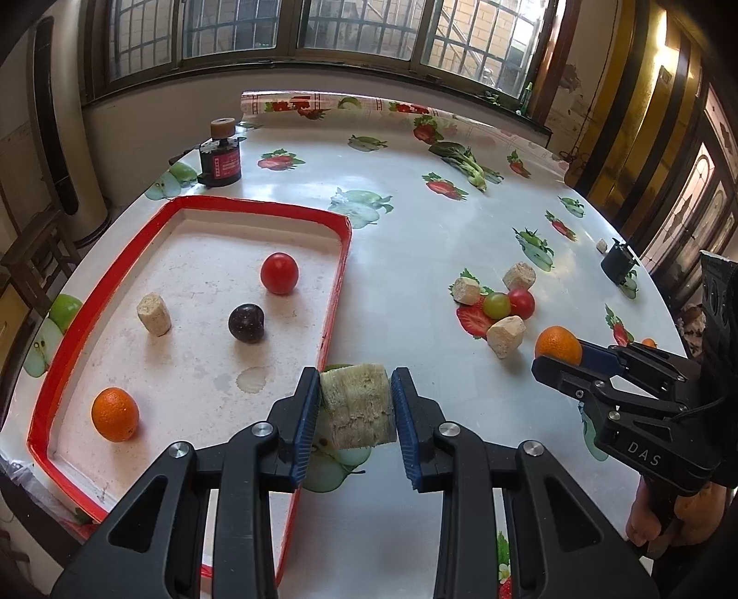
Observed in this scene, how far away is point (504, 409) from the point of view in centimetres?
19.3

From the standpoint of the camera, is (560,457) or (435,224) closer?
(560,457)

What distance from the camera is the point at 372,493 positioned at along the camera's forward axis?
0.146 metres

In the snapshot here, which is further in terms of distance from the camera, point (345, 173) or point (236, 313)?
point (345, 173)

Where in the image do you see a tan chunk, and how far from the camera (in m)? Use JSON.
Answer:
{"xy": [155, 313], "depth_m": 0.170}

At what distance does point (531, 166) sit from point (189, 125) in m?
1.581

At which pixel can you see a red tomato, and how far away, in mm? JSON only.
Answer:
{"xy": [279, 273], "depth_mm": 211}

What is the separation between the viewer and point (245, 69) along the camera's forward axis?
0.933 metres

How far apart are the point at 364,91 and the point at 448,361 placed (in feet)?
4.336

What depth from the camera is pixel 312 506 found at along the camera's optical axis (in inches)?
5.35

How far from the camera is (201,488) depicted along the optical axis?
62 millimetres

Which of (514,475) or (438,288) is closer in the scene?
(514,475)

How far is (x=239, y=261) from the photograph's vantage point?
0.248m

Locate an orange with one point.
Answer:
(114, 414)

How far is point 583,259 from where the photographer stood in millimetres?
378

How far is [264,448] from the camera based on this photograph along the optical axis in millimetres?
71

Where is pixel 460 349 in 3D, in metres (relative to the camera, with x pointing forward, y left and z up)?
(0.224, -0.088, -0.039)

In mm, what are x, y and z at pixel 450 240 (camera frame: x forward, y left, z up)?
(322, -115, 74)

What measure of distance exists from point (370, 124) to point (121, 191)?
1.905 meters

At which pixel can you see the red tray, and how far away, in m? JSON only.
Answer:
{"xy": [339, 272], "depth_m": 0.237}

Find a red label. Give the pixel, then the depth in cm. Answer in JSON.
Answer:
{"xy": [220, 159], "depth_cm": 30.8}

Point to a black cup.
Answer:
[618,262]

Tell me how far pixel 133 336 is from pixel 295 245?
17.4 centimetres
